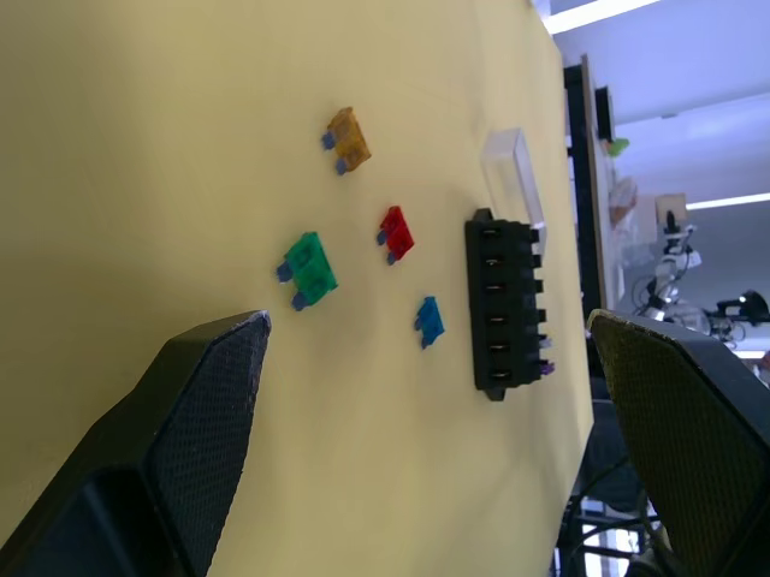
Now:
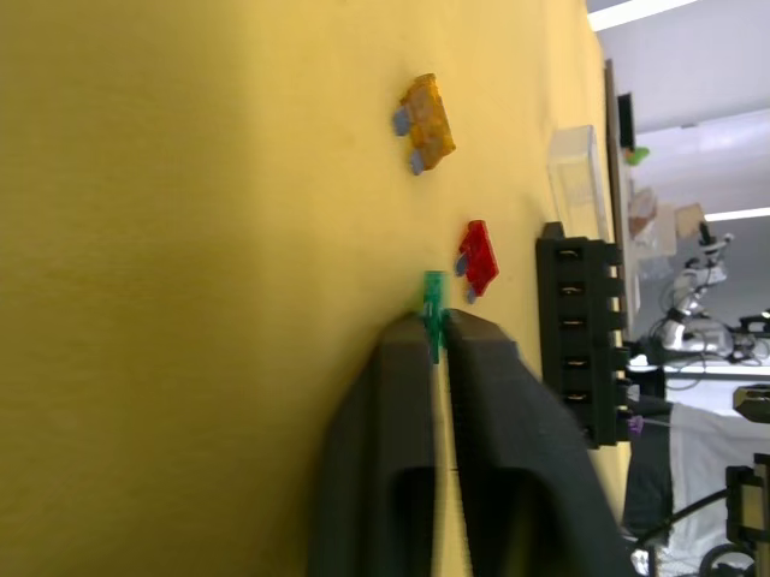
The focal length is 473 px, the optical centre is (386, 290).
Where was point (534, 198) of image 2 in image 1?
[465, 189]
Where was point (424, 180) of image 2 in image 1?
[348, 178]
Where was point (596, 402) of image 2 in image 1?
[512, 350]
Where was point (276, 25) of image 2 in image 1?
[238, 91]
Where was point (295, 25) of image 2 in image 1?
[250, 89]
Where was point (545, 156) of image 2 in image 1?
[479, 155]
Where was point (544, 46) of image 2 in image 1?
[479, 62]
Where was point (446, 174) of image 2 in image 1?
[369, 174]
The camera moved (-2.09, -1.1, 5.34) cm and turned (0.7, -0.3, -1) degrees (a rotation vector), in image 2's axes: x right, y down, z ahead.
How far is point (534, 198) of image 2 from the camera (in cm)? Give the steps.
Same point in image 1: (465, 189)
Lens distortion: small
With the camera's turn undone = (465, 189) rotated by (-0.7, 0.3, 1) degrees = (469, 196)
Shift in x = 469 - 534 = -65 px
Pixels from centre = 469 - 386 = 83 px
Depth = (focal length * move right - pixels from centre * move ahead) / shift = (473 * (-2.09) - 83 * 5.34) / (-65) = (-988.57 - 443.22) / (-65) = -1431.79 / (-65) = 22.0 cm
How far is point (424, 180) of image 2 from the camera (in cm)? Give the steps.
Same point in image 1: (348, 178)
Lens distortion: small
With the camera's turn undone = (348, 178) rotated by (-0.7, 0.3, 1) degrees = (352, 184)
Shift in x = 352 - 424 = -72 px
Pixels from centre = 352 - 386 = -34 px
Depth = (focal length * move right - pixels from centre * move ahead) / shift = (473 * (-2.09) - (-34) * 5.34) / (-72) = (-988.57 - (-181.56)) / (-72) = -807.01 / (-72) = 11.2 cm
